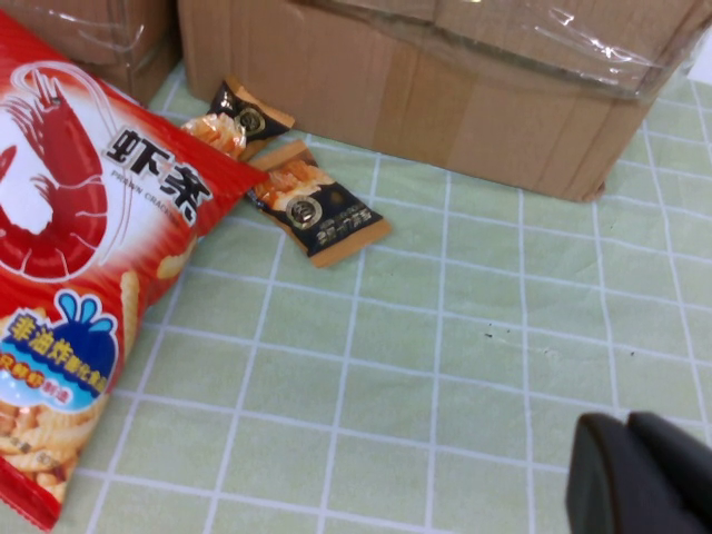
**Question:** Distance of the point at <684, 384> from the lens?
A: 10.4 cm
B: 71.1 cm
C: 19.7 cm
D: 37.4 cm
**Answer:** D

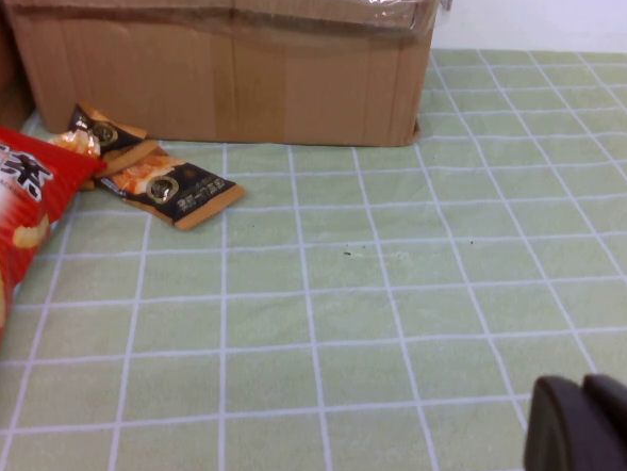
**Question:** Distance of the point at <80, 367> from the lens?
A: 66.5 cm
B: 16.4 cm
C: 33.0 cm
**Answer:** C

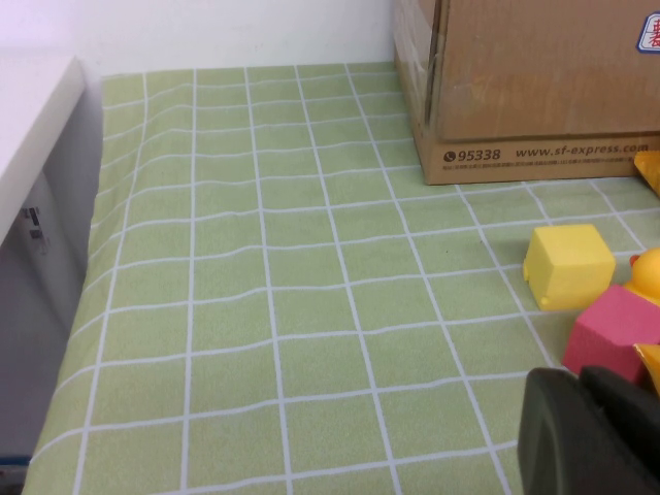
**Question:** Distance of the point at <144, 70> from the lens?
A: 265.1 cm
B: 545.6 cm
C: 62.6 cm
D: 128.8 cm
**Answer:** C

